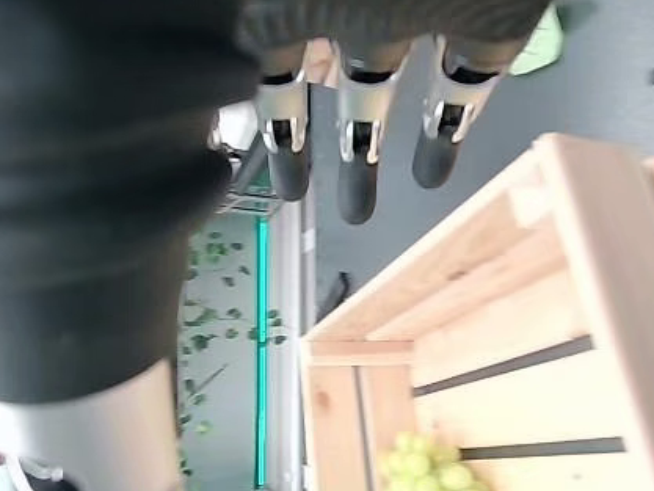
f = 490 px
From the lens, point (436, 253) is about 12 inches away.
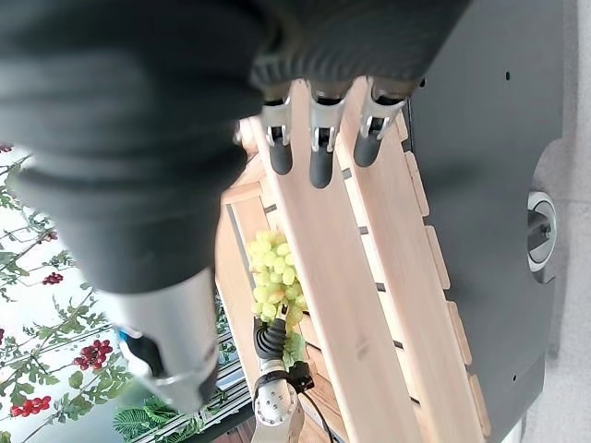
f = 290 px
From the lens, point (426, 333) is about 9 inches away.
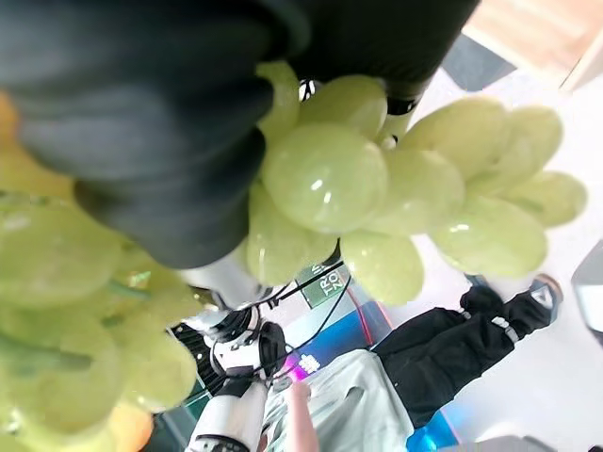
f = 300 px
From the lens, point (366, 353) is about 45 inches away.
